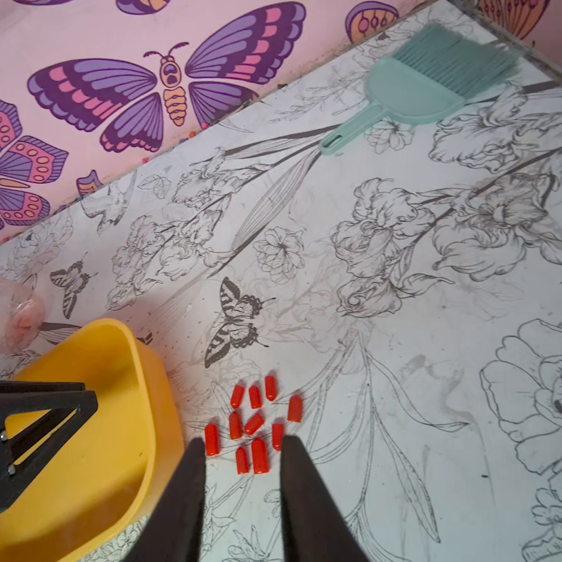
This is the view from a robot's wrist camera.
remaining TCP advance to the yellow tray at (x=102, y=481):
12.4cm
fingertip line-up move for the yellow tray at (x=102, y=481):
13.5cm to the left, 21.0cm down
